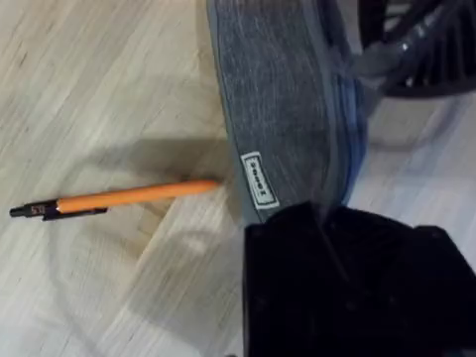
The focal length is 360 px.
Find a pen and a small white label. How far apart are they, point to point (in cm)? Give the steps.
Pen: at (69, 207), depth ≈ 25.4 cm
Small white label: at (265, 199), depth ≈ 20.6 cm
Offset in the image plane ≈ 13.3 cm
Depth offset = 25.4 - 20.6 = 4.8 cm
Straight-line distance = √(offset in the image plane² + depth offset²) = √(13.3² + 4.8²) = 14.1 cm
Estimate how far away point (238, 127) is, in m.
0.210
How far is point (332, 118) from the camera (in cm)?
18.0
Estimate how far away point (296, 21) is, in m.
0.184
